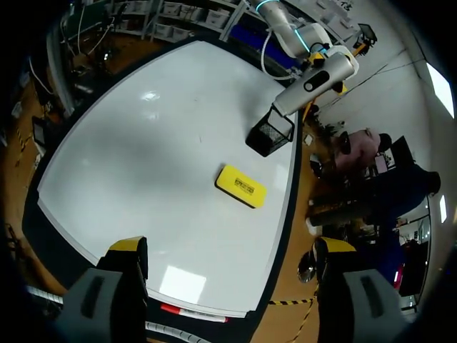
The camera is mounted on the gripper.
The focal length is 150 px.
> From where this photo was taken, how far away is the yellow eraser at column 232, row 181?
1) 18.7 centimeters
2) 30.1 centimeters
2) 30.1 centimeters
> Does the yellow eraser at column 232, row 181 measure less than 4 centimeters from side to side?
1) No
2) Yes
1) No
